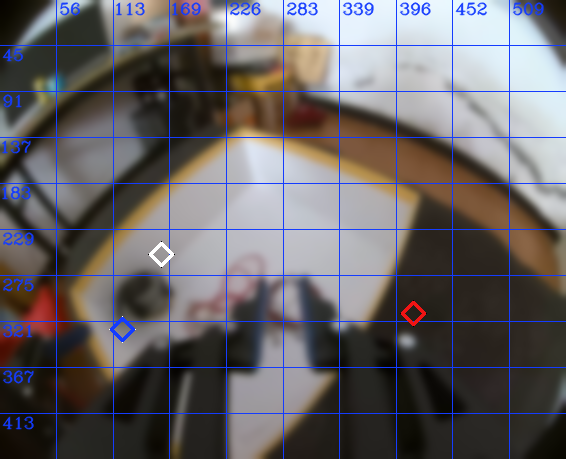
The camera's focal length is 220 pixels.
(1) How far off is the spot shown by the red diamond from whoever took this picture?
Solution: Approx. 0.221 m.
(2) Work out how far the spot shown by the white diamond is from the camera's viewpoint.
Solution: Approx. 0.255 m.
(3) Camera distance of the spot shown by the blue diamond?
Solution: Approx. 0.202 m.
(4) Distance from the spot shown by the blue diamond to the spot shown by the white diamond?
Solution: Approx. 0.121 m.
